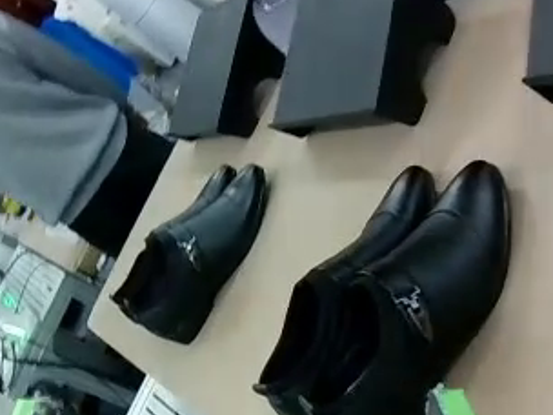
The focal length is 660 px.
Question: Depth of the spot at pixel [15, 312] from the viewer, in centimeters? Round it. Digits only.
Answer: 230

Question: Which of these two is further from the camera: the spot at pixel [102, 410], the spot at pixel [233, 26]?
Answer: spot at pixel [102, 410]

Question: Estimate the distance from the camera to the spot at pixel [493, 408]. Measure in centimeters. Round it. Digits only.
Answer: 47

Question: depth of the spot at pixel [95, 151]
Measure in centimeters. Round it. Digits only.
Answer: 150

